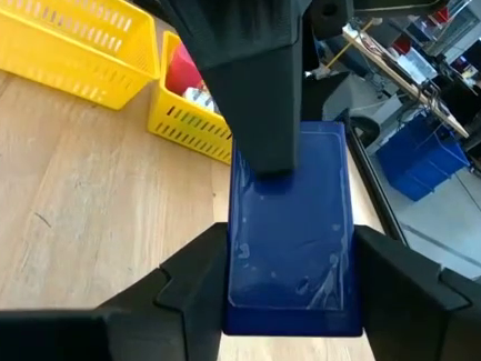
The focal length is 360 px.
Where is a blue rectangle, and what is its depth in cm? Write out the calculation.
Position in the image: (292, 297)
Edges: (229, 229), (352, 229)
Apparent size = 352 - 229 = 123 px
Actual size ~ 3.2 cm
Depth = focal length * actual size / apparent size = 360 * 3.2 / 123 = 9.4 cm
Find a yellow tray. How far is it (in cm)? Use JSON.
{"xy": [41, 11], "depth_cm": 33.4}
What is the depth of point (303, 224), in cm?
9.4
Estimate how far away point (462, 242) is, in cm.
340.8
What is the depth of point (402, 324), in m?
0.071
